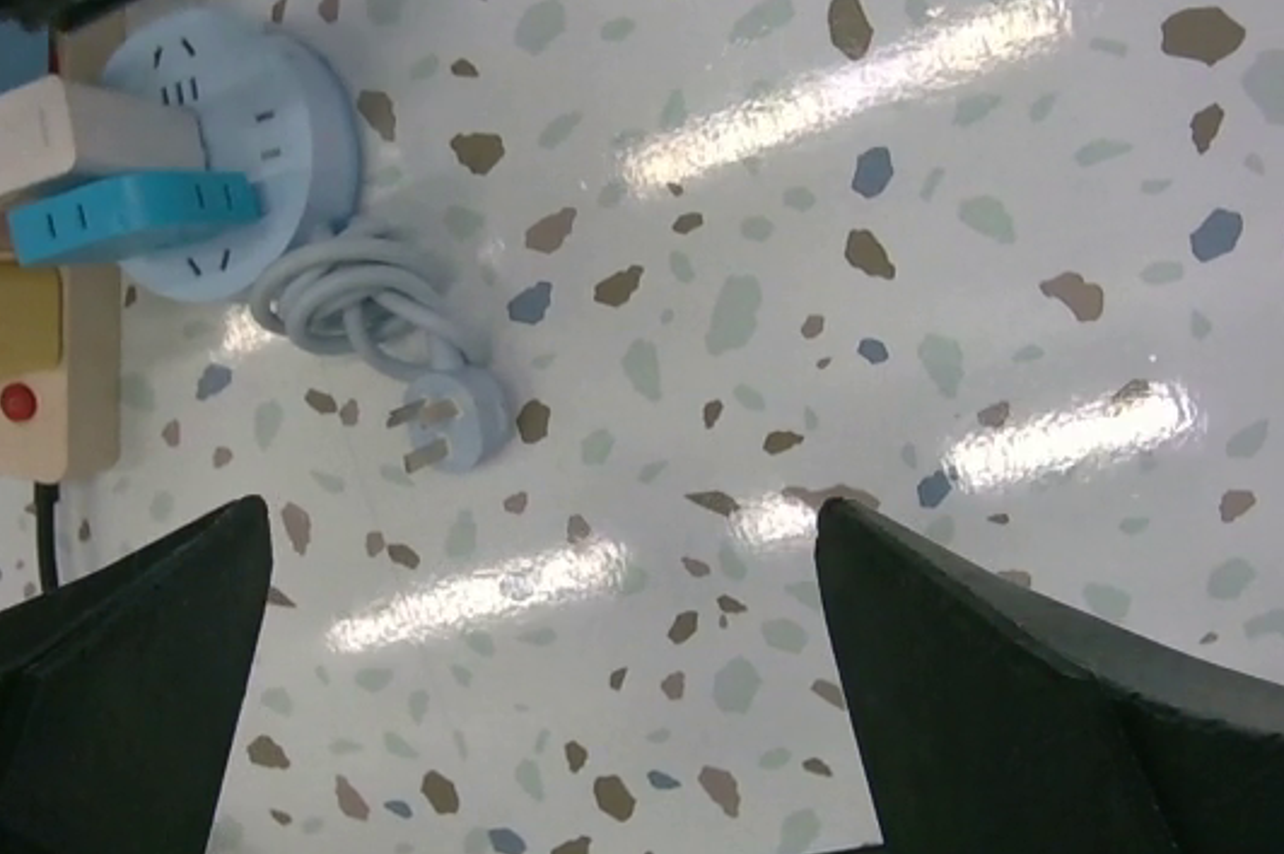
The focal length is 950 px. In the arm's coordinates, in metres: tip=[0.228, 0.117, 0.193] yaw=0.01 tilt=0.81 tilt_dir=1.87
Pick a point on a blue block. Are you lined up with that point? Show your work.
Blue block: pixel (131, 215)
Where the gripper would land if lowered vertically: (700, 411)
Offset right in the picture ≈ -0.149 m
Offset up in the picture ≈ 0.060 m
Picture right, in the arm's axes = (cos(yaw), sin(yaw)) = (cos(0.01), sin(0.01)) = (1.000, 0.010)
Picture up, in the arm's axes = (-sin(yaw), cos(yaw)) = (-0.010, 1.000)
Move = offset right * picture right + offset up * picture up = -0.149 * (1.000, 0.010) + 0.060 * (-0.010, 1.000) = (-0.150, 0.059) m
Target = tip + move = (0.228, 0.117) + (-0.150, 0.059) = (0.078, 0.176) m
Distance to move = sqrt((-0.150)^2 + 0.059^2) = 0.161 m
Lined up (within 0.02 m)? 0.161 >= 0.02, so no
